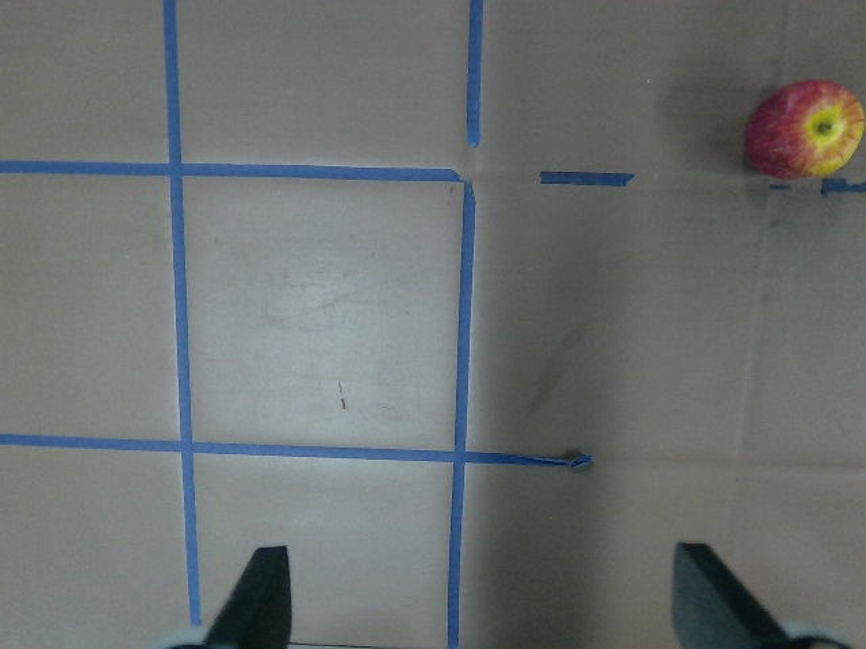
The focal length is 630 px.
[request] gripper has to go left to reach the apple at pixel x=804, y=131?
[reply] no
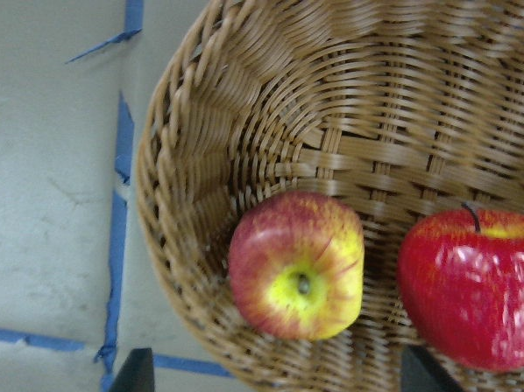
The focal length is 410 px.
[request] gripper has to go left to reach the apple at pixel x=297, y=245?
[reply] no
